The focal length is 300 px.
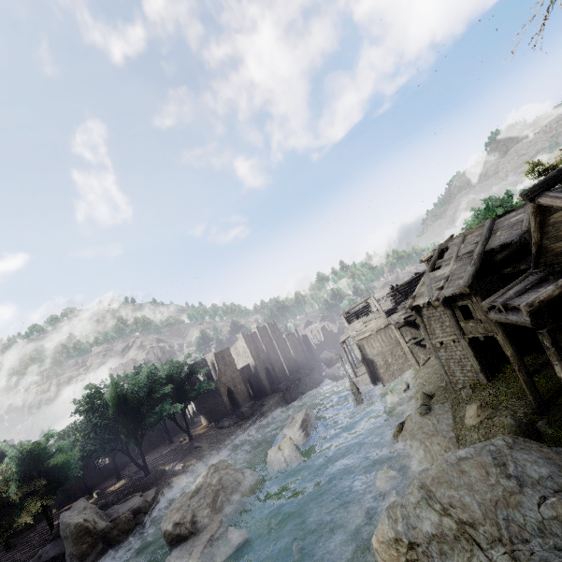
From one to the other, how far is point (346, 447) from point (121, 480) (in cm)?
2967

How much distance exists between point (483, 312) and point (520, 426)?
7073 millimetres

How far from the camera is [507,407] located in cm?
1457

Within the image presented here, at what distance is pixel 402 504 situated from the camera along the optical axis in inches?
365

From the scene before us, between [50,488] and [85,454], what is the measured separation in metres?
5.29

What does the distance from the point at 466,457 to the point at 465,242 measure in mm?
15669

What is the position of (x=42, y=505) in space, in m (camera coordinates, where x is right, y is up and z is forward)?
(-19.91, -18.80, 25.52)

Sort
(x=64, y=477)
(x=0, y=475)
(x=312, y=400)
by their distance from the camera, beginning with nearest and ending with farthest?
(x=0, y=475)
(x=64, y=477)
(x=312, y=400)

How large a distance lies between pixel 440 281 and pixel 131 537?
2947 centimetres

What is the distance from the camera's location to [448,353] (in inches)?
790

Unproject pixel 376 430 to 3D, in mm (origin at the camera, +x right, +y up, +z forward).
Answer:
(7563, -11899, 23742)

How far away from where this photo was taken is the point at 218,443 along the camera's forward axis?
38.3 metres

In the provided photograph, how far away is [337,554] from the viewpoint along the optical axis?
13.9 m

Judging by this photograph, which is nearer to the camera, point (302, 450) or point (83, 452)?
point (302, 450)

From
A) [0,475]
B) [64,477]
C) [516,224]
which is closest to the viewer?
[516,224]

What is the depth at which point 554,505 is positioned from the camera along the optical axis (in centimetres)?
675

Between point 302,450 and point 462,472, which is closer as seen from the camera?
point 462,472

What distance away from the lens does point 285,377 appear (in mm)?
63274

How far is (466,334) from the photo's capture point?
61.0 ft

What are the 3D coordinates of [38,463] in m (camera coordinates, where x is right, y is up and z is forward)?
(-20.84, -15.75, 26.26)

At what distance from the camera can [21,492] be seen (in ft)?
75.5

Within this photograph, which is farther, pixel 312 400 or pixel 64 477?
pixel 312 400

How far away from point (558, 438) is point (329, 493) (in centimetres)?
1319
